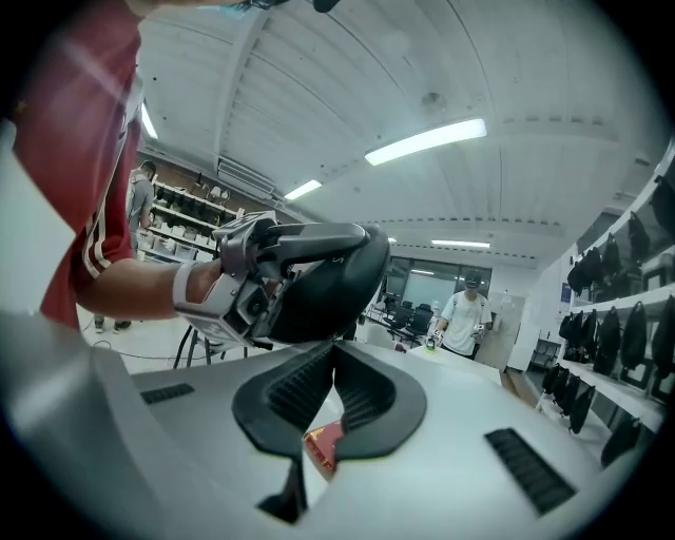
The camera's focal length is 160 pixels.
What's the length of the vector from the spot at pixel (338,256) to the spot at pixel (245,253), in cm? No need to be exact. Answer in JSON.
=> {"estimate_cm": 8}
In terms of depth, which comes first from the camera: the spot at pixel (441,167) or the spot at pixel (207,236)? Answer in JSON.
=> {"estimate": "spot at pixel (441,167)"}
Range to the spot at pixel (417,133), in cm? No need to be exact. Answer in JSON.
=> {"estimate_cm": 105}
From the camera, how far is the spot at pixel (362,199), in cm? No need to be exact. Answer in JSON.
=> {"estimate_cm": 319}
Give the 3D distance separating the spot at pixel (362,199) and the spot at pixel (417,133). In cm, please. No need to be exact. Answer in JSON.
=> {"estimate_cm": 217}
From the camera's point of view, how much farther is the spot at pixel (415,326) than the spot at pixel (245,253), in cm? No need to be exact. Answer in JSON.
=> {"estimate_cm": 367}
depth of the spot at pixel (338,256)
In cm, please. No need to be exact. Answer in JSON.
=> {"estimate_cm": 14}
